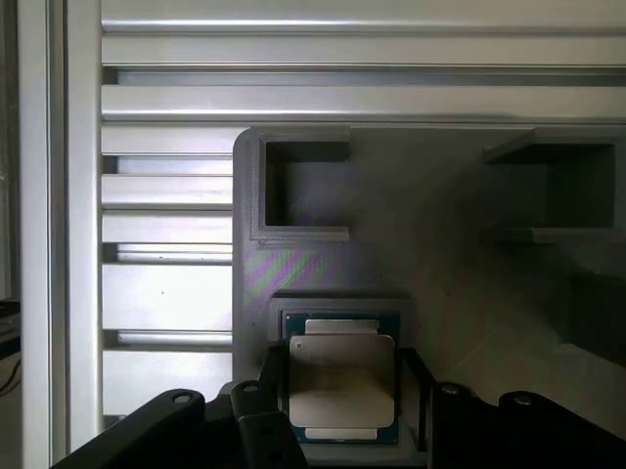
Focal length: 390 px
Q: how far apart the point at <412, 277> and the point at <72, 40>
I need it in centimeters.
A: Roughly 18.5 centimeters.
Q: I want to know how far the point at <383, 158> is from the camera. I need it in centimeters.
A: Close to 16.4 centimeters.
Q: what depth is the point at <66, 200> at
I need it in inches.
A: The depth is 6.9 inches.
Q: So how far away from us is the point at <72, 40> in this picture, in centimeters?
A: It's roughly 17.2 centimeters from the lens.
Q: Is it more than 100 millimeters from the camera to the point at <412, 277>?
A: yes
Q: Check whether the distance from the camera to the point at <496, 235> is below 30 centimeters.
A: yes
